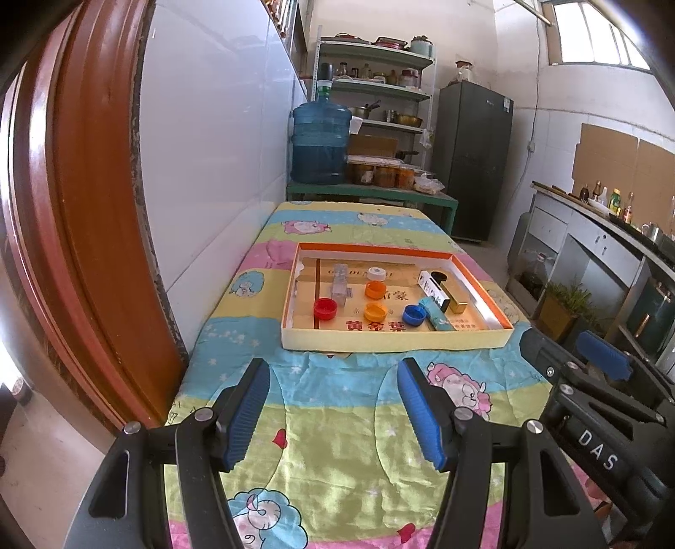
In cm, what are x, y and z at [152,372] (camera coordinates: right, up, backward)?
(-17.7, -7.6, -20.0)

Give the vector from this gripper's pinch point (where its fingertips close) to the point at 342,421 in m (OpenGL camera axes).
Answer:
(0.008, -0.079, -0.084)

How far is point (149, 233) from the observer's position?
0.187m

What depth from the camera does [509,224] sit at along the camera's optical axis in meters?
1.929

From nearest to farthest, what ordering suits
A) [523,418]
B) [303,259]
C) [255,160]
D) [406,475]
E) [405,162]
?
[406,475] < [523,418] < [303,259] < [255,160] < [405,162]

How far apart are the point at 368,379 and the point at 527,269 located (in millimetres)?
1651

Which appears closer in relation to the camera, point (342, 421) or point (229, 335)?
point (342, 421)

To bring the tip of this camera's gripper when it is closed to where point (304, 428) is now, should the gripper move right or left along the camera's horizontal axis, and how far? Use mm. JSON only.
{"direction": "left", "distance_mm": 26}

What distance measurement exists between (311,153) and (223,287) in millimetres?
901

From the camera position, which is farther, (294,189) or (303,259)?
(294,189)

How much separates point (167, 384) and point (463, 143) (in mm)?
2308

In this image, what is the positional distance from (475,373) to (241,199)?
1.569 feet

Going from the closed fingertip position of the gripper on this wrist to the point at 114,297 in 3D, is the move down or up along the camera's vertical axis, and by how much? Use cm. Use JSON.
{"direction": "up", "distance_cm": 3.3}

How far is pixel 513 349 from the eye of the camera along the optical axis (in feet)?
0.978

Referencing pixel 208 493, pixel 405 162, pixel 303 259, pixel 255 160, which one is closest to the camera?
pixel 208 493

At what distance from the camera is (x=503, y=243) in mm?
2044

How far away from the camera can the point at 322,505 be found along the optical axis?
148 millimetres

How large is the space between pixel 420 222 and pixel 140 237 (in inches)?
28.98

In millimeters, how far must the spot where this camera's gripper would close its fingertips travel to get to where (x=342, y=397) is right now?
123

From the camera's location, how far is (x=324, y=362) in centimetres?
26.9

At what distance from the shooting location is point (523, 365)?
0.894 ft

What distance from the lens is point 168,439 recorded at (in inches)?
2.52

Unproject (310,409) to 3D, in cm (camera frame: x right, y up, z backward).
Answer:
(-2.2, -10.5, -22.1)

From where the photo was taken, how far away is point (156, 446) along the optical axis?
0.198 ft

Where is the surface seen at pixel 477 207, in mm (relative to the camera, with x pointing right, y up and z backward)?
(1291, 787, -1980)

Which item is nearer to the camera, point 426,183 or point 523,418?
point 523,418

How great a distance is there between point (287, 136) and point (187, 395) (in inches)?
40.69
